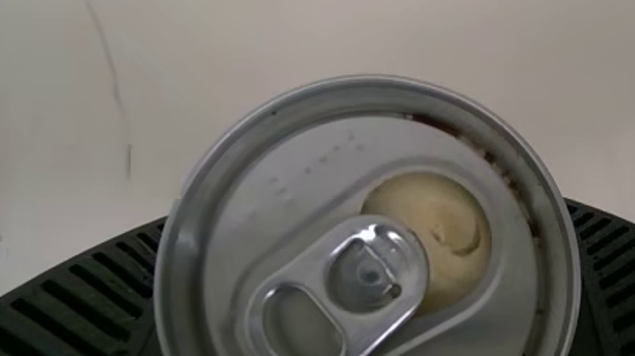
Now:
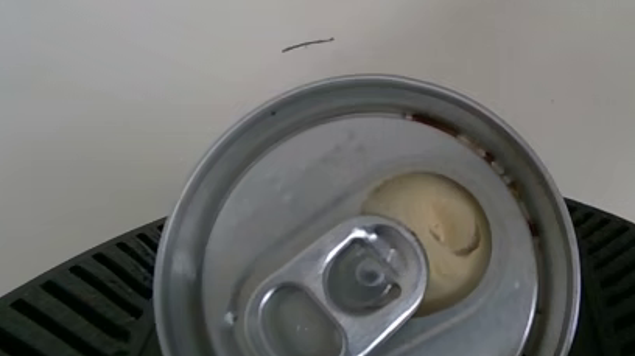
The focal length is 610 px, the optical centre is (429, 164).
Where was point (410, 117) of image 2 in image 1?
moved
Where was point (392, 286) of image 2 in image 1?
moved
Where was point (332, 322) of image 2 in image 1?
moved
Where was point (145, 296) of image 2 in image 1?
on the gripper
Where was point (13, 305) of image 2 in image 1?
on the gripper
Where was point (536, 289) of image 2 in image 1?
moved
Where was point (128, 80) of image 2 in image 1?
out of view
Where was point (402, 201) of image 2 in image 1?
moved
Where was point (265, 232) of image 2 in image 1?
moved
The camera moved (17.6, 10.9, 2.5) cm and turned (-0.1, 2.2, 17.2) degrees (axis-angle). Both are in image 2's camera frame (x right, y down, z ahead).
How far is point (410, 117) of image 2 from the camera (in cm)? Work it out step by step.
Match in image 1: it moved, so can't triangulate
Depth by eye ≈ 9.5 cm
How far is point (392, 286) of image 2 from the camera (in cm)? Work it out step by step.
Match in image 1: it moved, so can't triangulate
Depth by eye ≈ 8.6 cm
